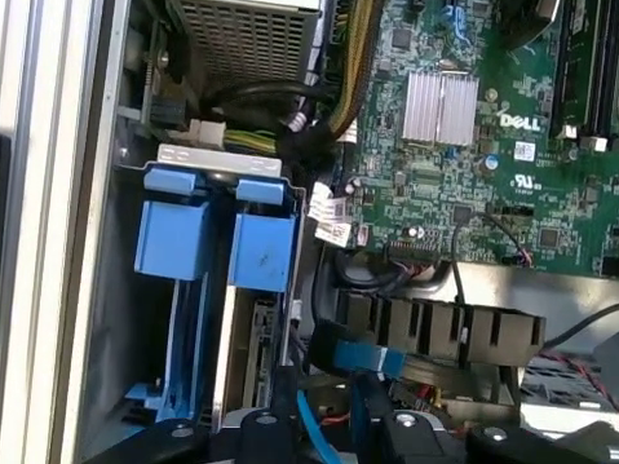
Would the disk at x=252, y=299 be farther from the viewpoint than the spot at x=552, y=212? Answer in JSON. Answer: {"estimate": false}
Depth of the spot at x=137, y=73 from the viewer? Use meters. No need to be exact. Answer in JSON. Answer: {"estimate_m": 0.19}
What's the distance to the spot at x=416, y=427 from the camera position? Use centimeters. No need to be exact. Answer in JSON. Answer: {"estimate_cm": 11}
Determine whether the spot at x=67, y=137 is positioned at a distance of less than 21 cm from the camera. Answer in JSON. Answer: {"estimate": false}
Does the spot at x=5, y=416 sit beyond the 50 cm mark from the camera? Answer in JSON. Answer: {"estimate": false}
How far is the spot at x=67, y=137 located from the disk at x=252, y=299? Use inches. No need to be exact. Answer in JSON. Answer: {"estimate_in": 9}
